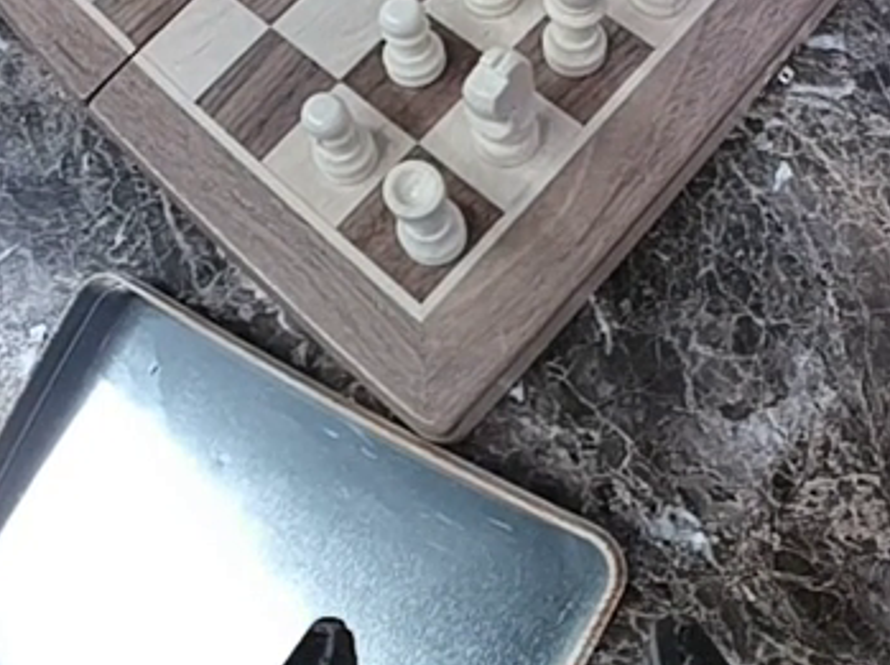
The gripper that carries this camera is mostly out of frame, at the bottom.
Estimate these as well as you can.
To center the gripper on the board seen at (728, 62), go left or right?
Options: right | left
right
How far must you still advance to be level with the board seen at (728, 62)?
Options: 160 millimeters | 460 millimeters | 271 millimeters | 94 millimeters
160 millimeters
